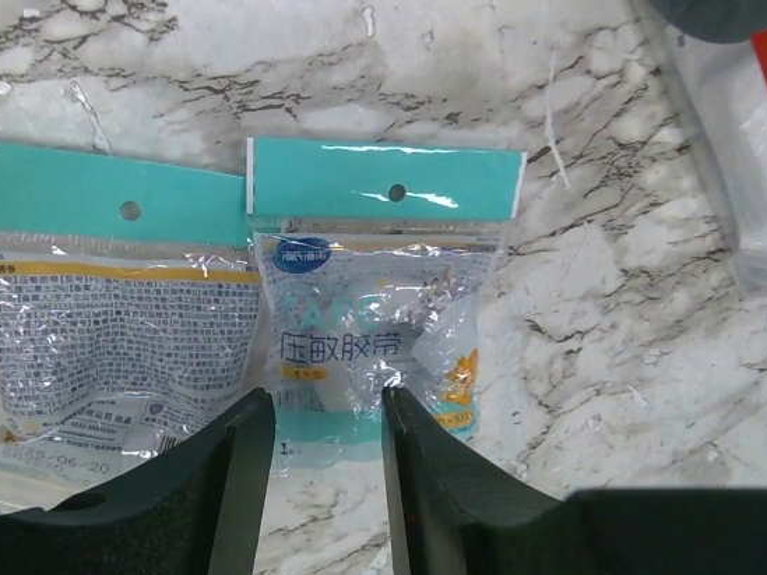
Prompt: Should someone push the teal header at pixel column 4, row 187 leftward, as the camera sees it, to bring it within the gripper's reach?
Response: no

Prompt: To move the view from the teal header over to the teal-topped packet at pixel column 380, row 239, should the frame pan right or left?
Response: right

